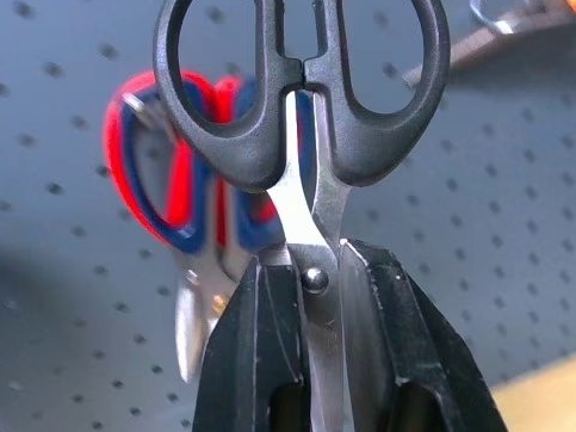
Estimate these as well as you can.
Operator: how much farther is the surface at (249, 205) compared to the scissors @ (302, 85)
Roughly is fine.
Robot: 0.10 metres
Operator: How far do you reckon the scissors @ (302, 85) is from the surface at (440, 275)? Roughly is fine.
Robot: 0.21 metres
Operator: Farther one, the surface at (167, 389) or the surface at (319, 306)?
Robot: the surface at (167, 389)
